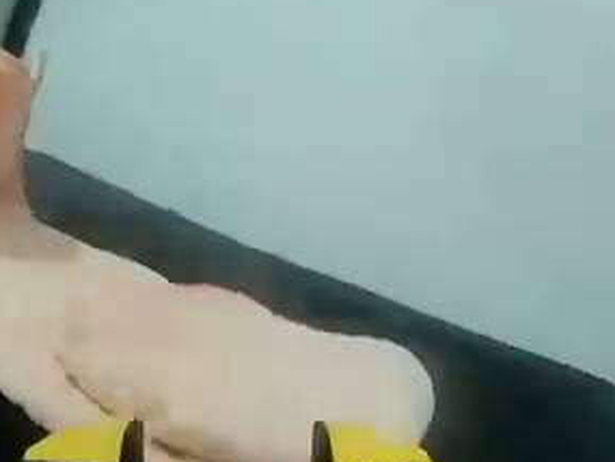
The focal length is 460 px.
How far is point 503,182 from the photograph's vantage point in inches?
20.37

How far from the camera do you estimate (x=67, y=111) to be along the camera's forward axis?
0.764 metres

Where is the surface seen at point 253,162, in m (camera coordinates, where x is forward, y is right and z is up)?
(0.633, -0.075, 0.096)

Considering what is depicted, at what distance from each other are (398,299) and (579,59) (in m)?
0.387

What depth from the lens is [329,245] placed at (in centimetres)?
59.9

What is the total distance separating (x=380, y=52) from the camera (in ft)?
1.846

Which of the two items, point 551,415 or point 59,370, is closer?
point 59,370

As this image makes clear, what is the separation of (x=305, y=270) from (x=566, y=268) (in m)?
0.333

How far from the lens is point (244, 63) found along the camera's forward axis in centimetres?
63.2

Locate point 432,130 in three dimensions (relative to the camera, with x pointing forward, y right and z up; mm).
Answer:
(545, 159, 123)

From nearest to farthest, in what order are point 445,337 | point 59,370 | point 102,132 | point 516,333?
1. point 59,370
2. point 445,337
3. point 516,333
4. point 102,132

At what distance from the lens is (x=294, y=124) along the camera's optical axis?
60.9 centimetres

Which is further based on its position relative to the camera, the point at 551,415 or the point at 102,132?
the point at 102,132

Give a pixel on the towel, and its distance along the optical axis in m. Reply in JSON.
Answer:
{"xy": [195, 365], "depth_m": 0.189}

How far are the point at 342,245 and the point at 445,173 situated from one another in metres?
0.162

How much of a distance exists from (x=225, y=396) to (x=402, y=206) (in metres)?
0.431

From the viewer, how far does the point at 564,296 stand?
0.495 metres

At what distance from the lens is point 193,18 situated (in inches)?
26.00
